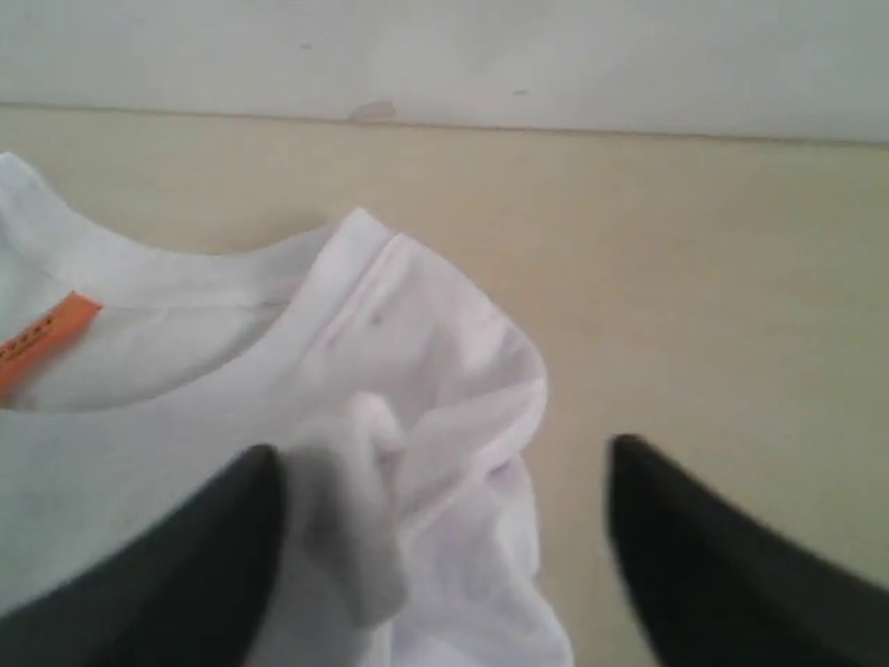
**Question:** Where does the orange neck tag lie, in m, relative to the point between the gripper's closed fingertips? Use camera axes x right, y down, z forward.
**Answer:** (-0.128, -0.021, 0.103)

